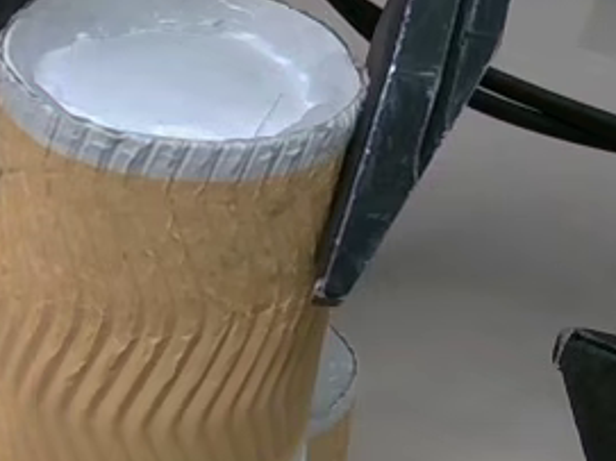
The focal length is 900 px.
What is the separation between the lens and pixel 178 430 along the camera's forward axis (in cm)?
12.0

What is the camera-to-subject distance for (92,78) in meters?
0.110

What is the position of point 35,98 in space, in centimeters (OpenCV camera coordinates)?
(-3.2, -1.6, 10.4)

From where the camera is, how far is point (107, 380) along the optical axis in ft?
0.372

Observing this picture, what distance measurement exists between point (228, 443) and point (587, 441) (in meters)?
0.049

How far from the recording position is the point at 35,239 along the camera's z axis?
10.7cm

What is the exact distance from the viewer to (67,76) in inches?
4.29

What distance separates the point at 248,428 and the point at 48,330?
0.032 metres

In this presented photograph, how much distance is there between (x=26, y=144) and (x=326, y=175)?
37mm

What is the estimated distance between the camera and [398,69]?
0.118 meters

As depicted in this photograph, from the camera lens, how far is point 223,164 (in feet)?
0.338

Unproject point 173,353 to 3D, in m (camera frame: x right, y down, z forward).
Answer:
(-0.017, 0.016, 0.113)

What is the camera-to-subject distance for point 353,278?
116mm

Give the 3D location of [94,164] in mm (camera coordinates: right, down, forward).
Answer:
(-24, -8, 101)

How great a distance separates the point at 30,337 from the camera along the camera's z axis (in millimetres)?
114
